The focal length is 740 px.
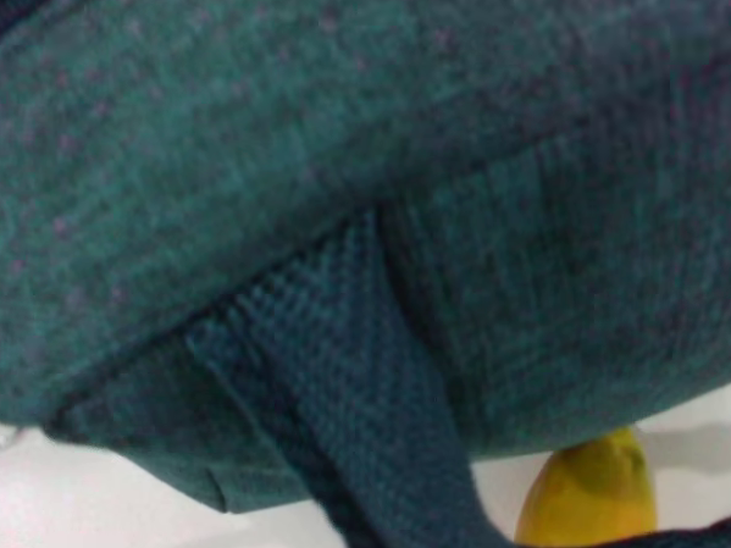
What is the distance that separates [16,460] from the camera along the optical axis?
0.274 metres

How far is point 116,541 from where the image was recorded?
267mm

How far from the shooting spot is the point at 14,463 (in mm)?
274

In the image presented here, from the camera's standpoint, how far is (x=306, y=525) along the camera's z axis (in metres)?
0.260

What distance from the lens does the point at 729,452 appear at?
23.5cm

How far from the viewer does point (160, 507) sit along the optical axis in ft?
0.873

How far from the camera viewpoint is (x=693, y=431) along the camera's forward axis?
23.8 cm

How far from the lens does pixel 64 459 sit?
272mm

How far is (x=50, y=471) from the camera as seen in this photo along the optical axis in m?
0.272
